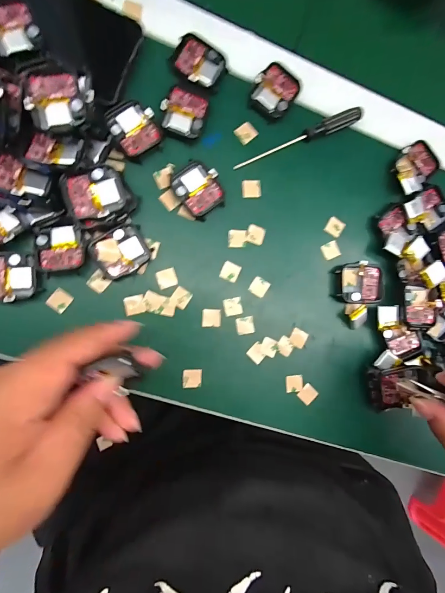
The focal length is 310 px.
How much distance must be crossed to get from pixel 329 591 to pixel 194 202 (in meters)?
0.300

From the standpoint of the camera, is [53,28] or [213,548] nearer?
[213,548]

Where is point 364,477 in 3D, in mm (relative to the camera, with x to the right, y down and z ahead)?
(171, 218, 372)

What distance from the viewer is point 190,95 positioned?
0.268 meters

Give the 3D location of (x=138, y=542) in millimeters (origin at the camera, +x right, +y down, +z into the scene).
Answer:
(-60, 177, 222)

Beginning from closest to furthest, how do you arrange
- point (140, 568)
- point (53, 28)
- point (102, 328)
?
point (102, 328) < point (140, 568) < point (53, 28)

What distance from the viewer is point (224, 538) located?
22.1 cm

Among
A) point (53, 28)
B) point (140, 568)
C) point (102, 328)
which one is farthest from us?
point (53, 28)

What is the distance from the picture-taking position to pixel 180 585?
0.647ft

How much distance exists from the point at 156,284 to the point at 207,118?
6.03 inches

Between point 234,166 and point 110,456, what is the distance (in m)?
0.350

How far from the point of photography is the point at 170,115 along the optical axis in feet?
0.874

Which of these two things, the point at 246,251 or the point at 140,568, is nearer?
the point at 140,568

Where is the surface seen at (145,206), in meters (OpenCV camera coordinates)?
(-0.067, -0.079, 0.270)

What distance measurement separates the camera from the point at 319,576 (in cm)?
21.4

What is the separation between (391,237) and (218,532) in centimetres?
28.4

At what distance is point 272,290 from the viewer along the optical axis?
28.6 centimetres

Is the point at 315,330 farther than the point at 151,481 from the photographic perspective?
No

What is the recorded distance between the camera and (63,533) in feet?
1.077

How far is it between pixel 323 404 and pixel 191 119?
0.286 meters

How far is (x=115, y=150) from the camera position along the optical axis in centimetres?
26.0

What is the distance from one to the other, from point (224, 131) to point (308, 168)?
8.5cm

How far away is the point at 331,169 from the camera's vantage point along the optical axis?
296mm
